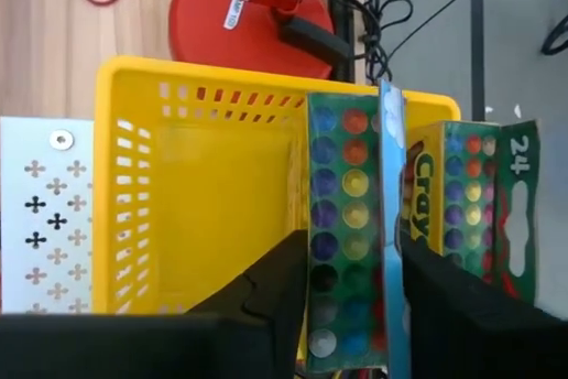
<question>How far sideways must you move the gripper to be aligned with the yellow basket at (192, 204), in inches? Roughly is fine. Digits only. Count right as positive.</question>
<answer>-3</answer>
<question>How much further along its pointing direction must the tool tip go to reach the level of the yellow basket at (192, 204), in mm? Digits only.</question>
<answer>68</answer>
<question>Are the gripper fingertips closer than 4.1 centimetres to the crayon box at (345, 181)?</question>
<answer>yes</answer>
